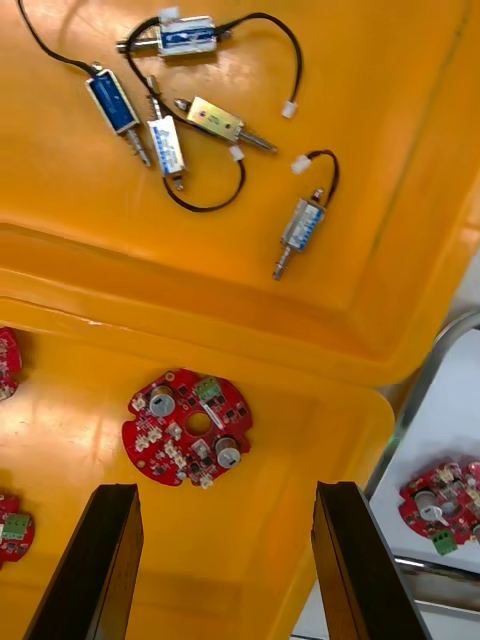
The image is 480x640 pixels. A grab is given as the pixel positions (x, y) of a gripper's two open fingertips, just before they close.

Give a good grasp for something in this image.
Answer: [[269, 221], [320, 244]]

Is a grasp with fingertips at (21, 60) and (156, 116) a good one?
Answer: No

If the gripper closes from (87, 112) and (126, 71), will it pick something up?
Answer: Yes

